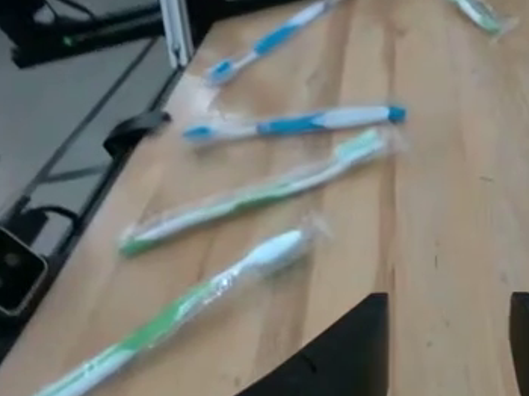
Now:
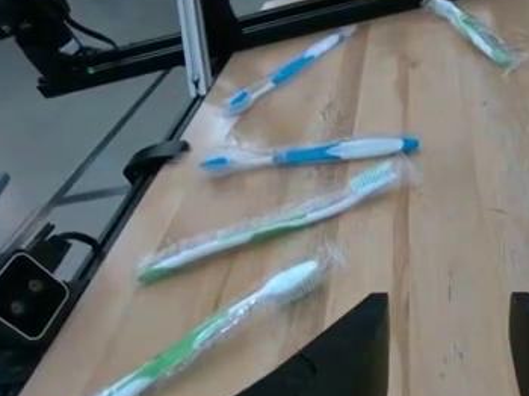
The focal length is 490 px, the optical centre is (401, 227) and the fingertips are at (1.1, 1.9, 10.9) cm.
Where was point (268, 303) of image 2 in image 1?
[252, 273]
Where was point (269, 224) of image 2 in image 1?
[253, 194]
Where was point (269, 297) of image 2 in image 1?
[253, 267]
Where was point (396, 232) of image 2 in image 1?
[383, 201]
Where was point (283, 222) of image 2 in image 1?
[267, 192]
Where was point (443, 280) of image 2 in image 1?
[430, 249]
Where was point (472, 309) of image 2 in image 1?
[459, 277]
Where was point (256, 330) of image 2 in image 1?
[240, 301]
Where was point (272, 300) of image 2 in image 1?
[256, 270]
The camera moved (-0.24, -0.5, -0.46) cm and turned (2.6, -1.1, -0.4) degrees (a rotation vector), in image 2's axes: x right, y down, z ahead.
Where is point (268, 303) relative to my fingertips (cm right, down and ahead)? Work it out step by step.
Same point in image 1: (252, 273)
Lens distortion: small
Without the rotation = (252, 273) rotated by (-2.6, 1.1, 0.4) degrees = (261, 294)
Shift in y = 294 - 303 = -9 px, too small to triangulate
Depth ≈ 27.5 cm
Right of the camera = (x - centre x) · depth / focal length = (268 - 401) · 27.5 / 490 = -7.5 cm
Down from the camera = (y - centre y) · depth / focal length = (303 - 227) · 27.5 / 490 = 4.3 cm
Offset = (right, down, depth) - fingertips = (-7.5, 4.3, 27.5) - (1.1, 1.9, 10.9) = (-8.6, 2.4, 16.6) cm
Between the fingers? no
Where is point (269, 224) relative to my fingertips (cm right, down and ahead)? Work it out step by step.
Same point in image 1: (253, 194)
Lens distortion: small
Without the rotation = (253, 194) rotated by (-2.6, 1.1, 0.4) degrees = (264, 215)
Shift in y = 215 - 224 = -9 px, too small to triangulate
Depth ≈ 32.8 cm
Right of the camera = (x - centre x) · depth / focal length = (269 - 401) · 32.8 / 490 = -8.8 cm
Down from the camera = (y - centre y) · depth / focal length = (224 - 227) · 32.8 / 490 = -0.2 cm
Offset = (right, down, depth) - fingertips = (-8.8, -0.2, 32.8) - (1.1, 1.9, 10.9) = (-9.9, -2.1, 21.9) cm
Between the fingers? no
